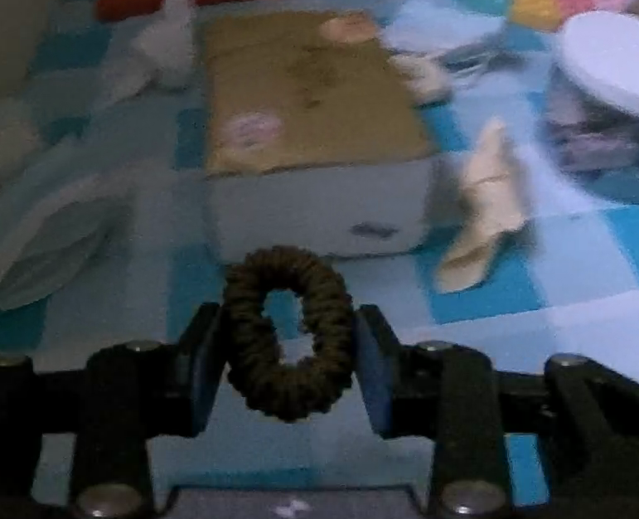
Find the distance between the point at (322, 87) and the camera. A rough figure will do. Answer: about 26 cm
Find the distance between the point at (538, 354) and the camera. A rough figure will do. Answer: about 24 cm
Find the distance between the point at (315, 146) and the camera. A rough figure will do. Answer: about 24 cm
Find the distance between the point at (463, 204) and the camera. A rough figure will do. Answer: about 29 cm
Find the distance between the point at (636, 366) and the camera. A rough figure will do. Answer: about 24 cm
